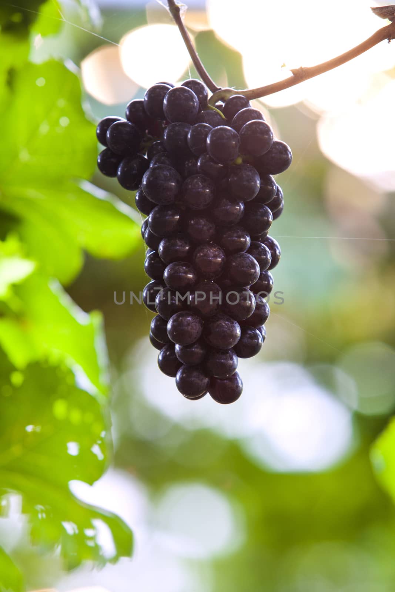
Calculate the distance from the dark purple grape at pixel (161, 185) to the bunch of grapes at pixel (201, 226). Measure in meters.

0.030 m or so.

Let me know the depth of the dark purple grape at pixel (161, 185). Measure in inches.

Approximately 11.7 in.

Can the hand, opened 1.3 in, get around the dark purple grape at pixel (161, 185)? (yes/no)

yes

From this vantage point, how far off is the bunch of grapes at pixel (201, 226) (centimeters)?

Somewhere near 30.5 cm.

